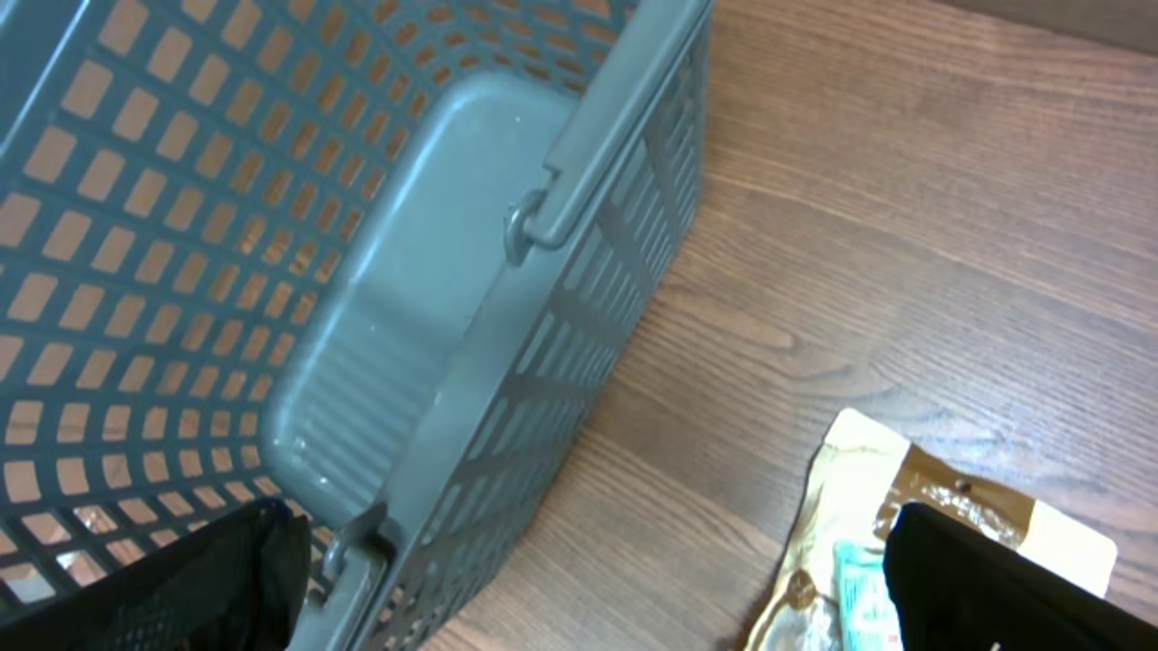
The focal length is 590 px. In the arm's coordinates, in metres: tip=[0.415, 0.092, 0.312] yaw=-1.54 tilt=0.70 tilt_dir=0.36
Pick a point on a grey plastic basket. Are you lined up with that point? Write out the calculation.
Grey plastic basket: at (348, 198)
Going straight down, the gripper lands at: (699, 468)
Gap right in the picture ≈ -0.249 m
Gap up in the picture ≈ 0.193 m
Picture right, in the arm's axes = (cos(yaw), sin(yaw)) = (cos(-1.54), sin(-1.54)) = (0.031, -1.000)
Picture up, in the arm's axes = (-sin(yaw), cos(yaw)) = (1.000, 0.031)
Move = gap right × picture right + gap up × picture up = -0.249 × (0.031, -1.000) + 0.193 × (1.000, 0.031) = (0.185, 0.255) m
Goal = tip + move = (0.415, 0.092) + (0.185, 0.255) = (0.600, 0.347) m
Length of the move = √(0.185² + 0.255²) = 0.315 m
Lined up (within 0.02 m)? 0.315 ≥ 0.02, so no
